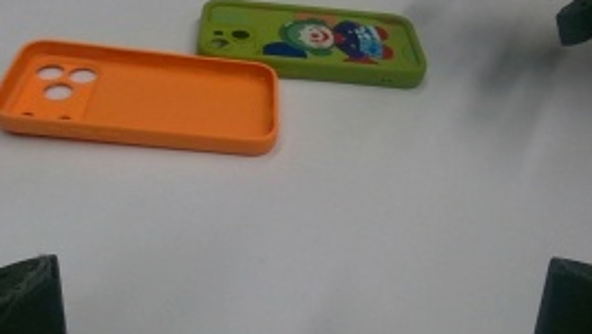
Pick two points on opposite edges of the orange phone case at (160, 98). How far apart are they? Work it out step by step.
Physical size ~ 15.6 cm
Edge pixels: (0, 83), (277, 110)
Apparent size = sqrt((277 - 0)**2 + (110 - 83)**2) = 278 px
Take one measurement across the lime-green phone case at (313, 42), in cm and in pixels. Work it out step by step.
Physical size ~ 15.0 cm
Edge pixels: (199, 32), (423, 53)
Apparent size = sqrt((423 - 199)**2 + (53 - 32)**2) = 225 px
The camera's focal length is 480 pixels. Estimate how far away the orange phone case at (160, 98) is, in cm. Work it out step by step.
Distance = focal length * physical size / apparent size = 480 * 15.6 / 278 = 26.9 cm
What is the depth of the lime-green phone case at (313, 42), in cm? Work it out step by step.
Distance = focal length * physical size / apparent size = 480 * 15.0 / 225 = 32.0 cm
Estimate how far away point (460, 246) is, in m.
0.237
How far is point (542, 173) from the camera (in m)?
0.277
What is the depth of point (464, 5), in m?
0.394
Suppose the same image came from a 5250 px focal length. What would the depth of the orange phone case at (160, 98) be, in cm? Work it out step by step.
Distance = focal length * physical size / apparent size = 5250 * 15.6 / 278 = 294.6 cm
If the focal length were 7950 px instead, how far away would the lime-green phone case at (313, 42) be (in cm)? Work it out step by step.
Distance = focal length * physical size / apparent size = 7950 * 15.0 / 225 = 530.0 cm
